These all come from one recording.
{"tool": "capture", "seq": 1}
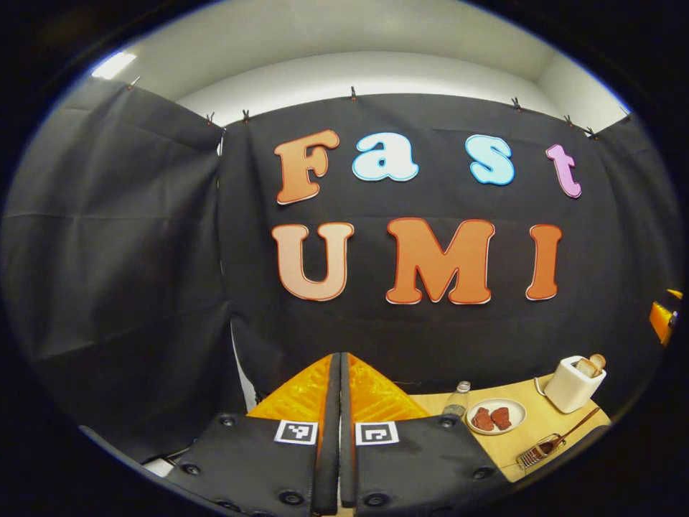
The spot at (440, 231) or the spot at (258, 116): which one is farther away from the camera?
the spot at (258, 116)
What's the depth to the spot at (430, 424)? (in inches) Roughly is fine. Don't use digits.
two inches
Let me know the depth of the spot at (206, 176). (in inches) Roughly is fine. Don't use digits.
thirty-four inches
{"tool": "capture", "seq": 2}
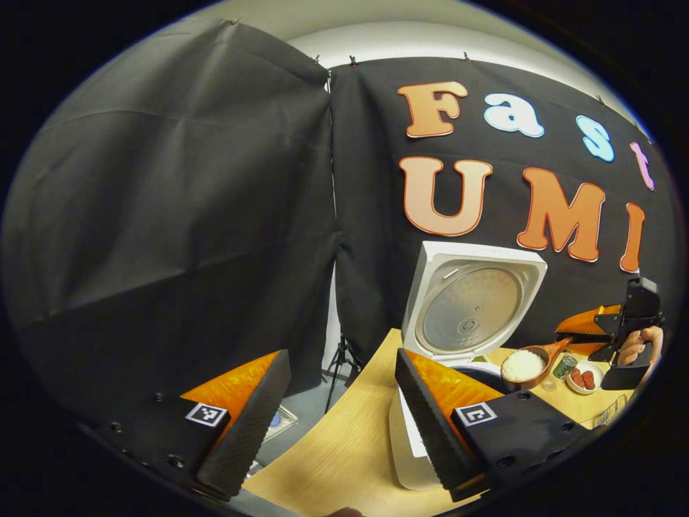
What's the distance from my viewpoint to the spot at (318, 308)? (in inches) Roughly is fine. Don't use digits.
thirty-nine inches
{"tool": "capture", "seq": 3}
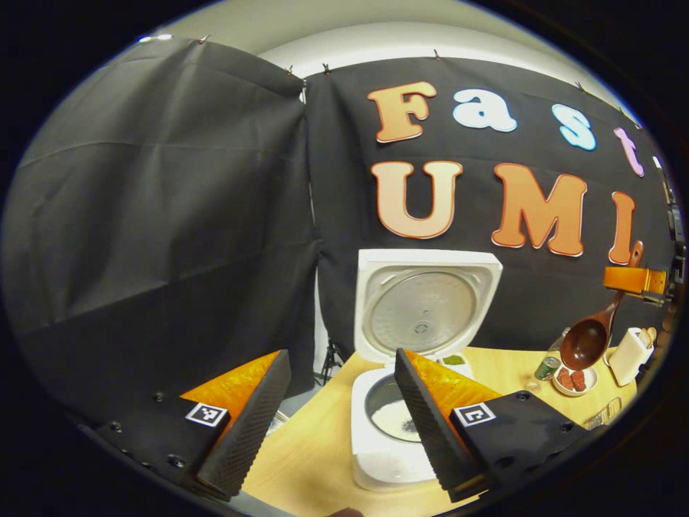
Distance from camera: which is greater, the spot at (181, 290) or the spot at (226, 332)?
the spot at (226, 332)
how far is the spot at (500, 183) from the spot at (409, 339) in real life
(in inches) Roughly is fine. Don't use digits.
twenty-five inches
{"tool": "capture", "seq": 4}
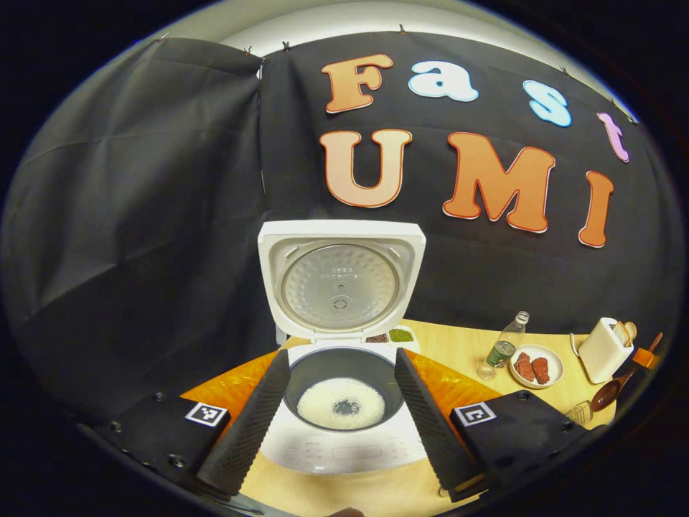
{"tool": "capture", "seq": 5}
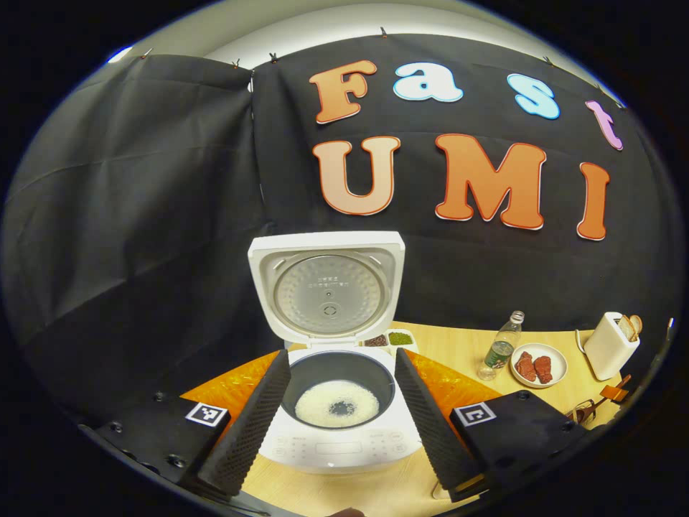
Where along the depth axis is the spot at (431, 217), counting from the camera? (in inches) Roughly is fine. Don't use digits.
twenty-seven inches
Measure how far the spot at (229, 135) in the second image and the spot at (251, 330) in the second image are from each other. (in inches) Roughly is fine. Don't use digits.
twenty-five inches
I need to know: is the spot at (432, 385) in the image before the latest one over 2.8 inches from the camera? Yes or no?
yes
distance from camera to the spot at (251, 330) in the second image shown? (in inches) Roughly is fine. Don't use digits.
twenty-four inches
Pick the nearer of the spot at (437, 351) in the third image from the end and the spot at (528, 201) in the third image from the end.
the spot at (437, 351) in the third image from the end
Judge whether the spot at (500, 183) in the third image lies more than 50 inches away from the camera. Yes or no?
no
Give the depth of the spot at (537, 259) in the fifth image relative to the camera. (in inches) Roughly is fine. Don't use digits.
twenty-one inches
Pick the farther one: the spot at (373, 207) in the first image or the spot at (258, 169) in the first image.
the spot at (258, 169) in the first image
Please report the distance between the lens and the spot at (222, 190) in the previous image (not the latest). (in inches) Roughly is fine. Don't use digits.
twenty-eight inches
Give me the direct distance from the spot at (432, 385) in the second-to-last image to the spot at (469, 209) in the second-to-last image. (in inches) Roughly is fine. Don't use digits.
twenty-six inches
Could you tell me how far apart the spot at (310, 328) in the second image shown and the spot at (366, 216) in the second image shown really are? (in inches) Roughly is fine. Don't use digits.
twenty-three inches
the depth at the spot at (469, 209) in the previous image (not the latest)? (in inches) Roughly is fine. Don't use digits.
twenty-four inches
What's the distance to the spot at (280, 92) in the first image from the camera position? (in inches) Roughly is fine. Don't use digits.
thirty-seven inches
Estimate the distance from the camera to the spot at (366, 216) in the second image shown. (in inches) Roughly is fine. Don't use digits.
thirty-seven inches
